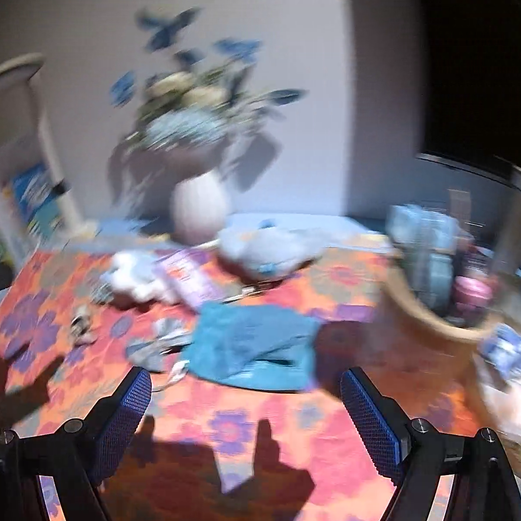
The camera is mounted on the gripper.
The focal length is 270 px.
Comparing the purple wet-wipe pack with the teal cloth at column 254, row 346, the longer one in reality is the teal cloth.
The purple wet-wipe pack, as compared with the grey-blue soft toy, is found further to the left in the image.
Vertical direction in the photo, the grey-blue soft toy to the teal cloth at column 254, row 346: down.
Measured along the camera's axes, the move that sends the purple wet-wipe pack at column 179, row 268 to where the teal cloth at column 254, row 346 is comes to 0.085 m to the right, 0.079 m down and 0.063 m back.
